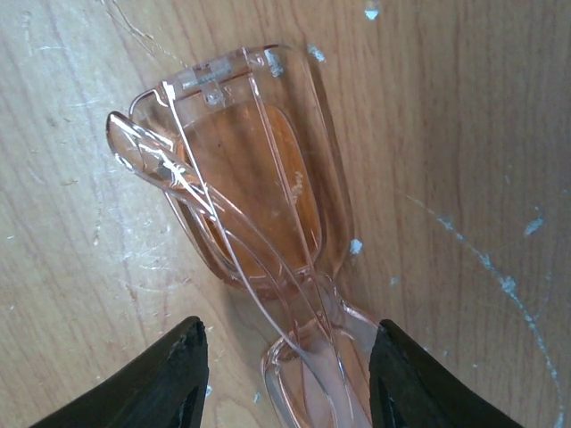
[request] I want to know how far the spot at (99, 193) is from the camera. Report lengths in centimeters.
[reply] About 9.7 cm from the camera.
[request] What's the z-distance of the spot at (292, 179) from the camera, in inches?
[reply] Its depth is about 3.9 in.
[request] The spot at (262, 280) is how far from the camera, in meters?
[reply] Roughly 0.109 m.
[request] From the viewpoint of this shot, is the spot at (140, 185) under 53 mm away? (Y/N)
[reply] N
